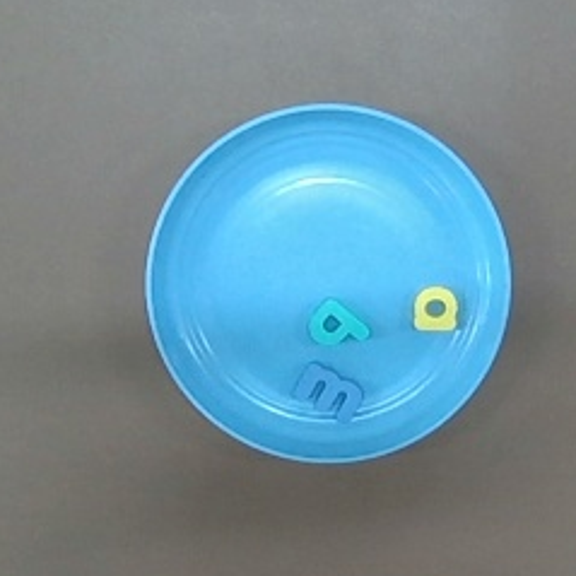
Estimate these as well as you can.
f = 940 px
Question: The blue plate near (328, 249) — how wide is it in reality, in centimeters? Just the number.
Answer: 19.8

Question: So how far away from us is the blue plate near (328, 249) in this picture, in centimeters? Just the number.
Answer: 52.5

